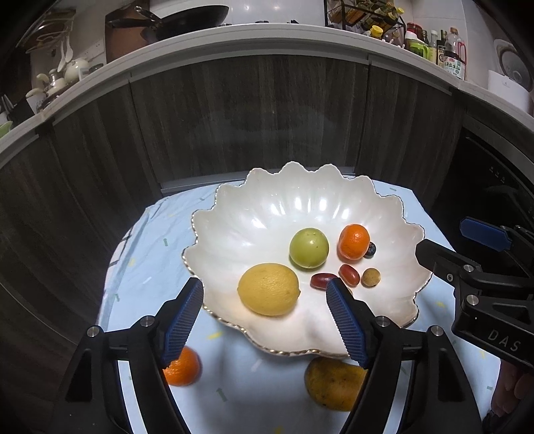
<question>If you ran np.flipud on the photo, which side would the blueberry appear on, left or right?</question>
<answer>right</answer>
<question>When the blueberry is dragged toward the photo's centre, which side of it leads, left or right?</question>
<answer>left</answer>
